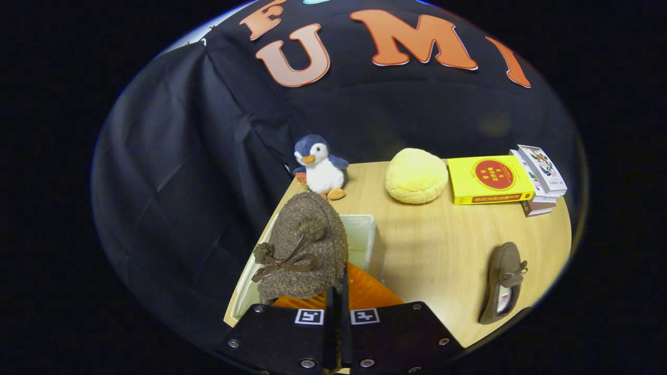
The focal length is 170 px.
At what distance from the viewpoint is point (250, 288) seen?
0.21 m

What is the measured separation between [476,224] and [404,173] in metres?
0.24

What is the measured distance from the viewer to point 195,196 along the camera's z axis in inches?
22.73

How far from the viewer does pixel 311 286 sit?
0.10m

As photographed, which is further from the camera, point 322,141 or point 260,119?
point 260,119

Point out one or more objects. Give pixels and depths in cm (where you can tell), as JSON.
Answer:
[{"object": "brown fuzzy shoe", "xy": [305, 250]}, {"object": "wooden table", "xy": [437, 250], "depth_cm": 32.4}, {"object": "open white storage box", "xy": [365, 234]}, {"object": "round yellow cushion", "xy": [416, 175], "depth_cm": 36.9}, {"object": "yellow book", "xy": [490, 179]}, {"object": "plush penguin", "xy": [319, 167], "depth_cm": 49.2}]

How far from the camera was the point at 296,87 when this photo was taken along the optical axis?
1.839 feet

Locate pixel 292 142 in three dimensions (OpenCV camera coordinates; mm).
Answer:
(-259, -328, 878)

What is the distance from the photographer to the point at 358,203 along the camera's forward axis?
20.08 inches

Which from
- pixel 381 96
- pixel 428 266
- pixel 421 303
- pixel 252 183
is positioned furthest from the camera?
pixel 252 183

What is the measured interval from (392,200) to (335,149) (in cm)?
44.0

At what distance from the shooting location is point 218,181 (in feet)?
2.36

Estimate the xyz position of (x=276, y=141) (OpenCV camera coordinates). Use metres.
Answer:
(-0.338, -0.328, 0.839)

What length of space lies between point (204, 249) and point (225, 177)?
0.45 metres

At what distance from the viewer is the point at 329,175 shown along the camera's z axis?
502 millimetres

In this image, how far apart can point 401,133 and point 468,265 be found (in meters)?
0.55

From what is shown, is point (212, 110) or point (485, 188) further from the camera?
point (212, 110)

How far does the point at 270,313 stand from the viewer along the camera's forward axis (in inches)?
2.33
